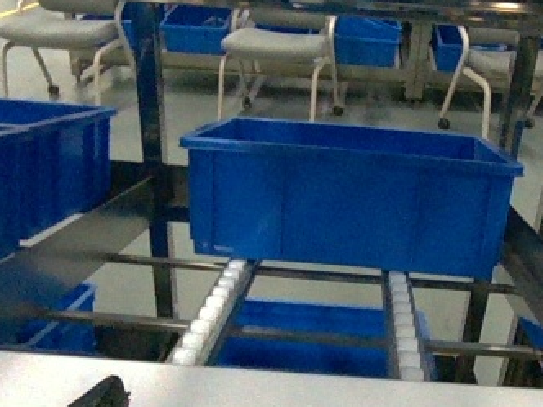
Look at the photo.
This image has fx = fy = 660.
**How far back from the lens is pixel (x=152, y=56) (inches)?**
46.0 inches from the camera.

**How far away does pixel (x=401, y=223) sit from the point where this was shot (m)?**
It's roughly 0.905 metres from the lens.

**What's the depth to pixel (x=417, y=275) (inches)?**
Around 45.4 inches.

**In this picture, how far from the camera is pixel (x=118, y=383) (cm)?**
I'd say 9.8 centimetres.

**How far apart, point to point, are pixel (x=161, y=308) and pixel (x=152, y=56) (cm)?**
Best guess: 50.1 centimetres.

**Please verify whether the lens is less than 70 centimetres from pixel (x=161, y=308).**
no

